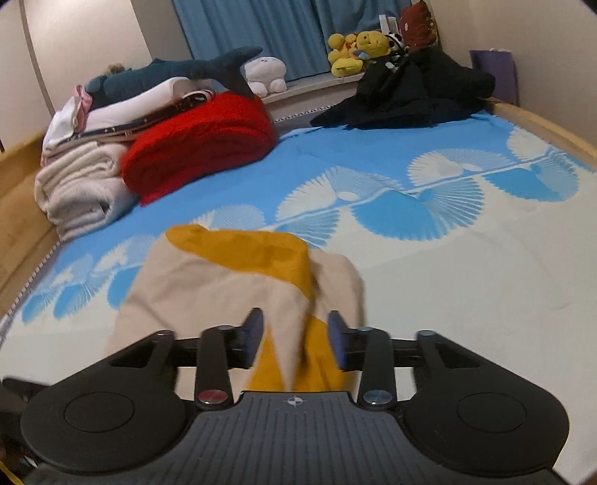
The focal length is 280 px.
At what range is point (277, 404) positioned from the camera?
0.055 m

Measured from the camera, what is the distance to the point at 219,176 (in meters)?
0.921

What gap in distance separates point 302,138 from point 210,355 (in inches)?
38.86

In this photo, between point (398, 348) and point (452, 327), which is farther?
point (452, 327)

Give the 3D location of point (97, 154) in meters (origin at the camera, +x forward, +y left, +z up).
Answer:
(0.874, 0.811, 0.389)

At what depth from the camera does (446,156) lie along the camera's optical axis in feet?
1.896

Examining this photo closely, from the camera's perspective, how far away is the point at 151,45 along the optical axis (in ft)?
3.445

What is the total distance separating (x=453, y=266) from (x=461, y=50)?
1362mm

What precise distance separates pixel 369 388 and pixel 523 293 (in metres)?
0.333

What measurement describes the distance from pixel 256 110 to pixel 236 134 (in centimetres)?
16.5

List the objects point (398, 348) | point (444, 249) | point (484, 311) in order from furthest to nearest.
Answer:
point (444, 249), point (484, 311), point (398, 348)

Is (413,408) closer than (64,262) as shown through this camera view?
Yes

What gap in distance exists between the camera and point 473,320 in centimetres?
26.9

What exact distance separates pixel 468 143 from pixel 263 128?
0.643 meters

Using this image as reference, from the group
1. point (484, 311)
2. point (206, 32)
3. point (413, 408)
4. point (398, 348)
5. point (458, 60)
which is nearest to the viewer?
point (413, 408)

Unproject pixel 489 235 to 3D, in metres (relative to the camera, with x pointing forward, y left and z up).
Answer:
(0.355, -0.293, 0.024)

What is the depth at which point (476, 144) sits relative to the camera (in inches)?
22.97

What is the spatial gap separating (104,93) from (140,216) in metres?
0.640

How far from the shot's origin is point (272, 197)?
0.665 m

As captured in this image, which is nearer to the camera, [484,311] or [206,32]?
[484,311]

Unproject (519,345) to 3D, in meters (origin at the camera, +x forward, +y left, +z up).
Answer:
(0.221, -0.241, -0.103)

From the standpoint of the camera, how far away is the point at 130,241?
762 millimetres

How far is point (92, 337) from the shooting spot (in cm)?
45.3
